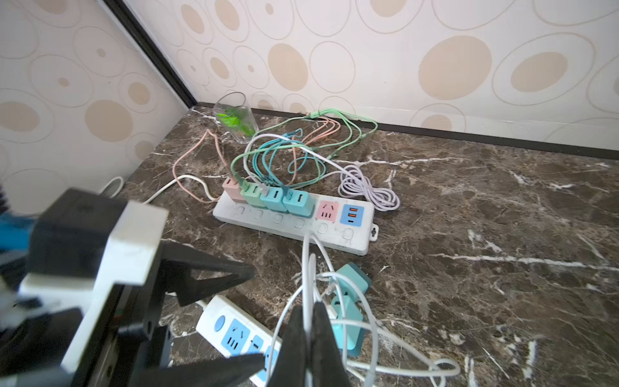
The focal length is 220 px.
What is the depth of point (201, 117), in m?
0.676
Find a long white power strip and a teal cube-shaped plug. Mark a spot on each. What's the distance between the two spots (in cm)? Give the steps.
Long white power strip: at (340, 219), depth ≈ 35.2 cm
Teal cube-shaped plug: at (297, 200), depth ≈ 33.5 cm
Gap across the image ≈ 7.5 cm
Depth gap = 35.2 - 33.5 = 1.7 cm
Distance = √(gap across the image² + depth gap²) = √(7.5² + 1.7²) = 7.7 cm
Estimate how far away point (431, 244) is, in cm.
32.8
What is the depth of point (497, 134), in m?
0.408
